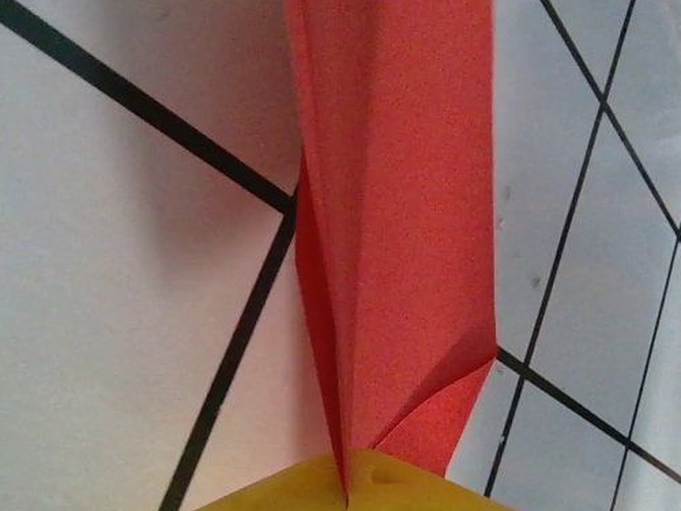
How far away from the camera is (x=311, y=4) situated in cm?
10.5

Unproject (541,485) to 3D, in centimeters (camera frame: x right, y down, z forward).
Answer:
(6.8, 7.7, 17.7)

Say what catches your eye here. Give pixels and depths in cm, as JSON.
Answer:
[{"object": "paper plane", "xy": [394, 156], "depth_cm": 12.0}]

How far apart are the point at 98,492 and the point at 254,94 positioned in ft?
0.236

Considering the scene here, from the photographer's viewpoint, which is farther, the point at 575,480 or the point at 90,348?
the point at 575,480

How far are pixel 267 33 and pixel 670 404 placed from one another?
0.263 metres

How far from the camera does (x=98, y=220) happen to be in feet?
0.266

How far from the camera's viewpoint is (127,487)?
0.085 m

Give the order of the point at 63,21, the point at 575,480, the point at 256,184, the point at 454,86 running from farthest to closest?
the point at 575,480 > the point at 454,86 > the point at 256,184 > the point at 63,21

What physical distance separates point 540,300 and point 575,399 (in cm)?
4.8

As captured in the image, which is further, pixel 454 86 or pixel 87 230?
pixel 454 86

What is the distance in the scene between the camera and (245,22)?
97 millimetres

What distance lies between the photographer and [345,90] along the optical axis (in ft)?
0.366

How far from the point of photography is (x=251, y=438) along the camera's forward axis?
0.100 metres

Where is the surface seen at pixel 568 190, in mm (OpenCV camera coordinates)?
(75, -21, 179)

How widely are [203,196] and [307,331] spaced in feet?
0.113

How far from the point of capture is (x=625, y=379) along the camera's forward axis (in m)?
0.221

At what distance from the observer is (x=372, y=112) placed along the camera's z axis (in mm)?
116
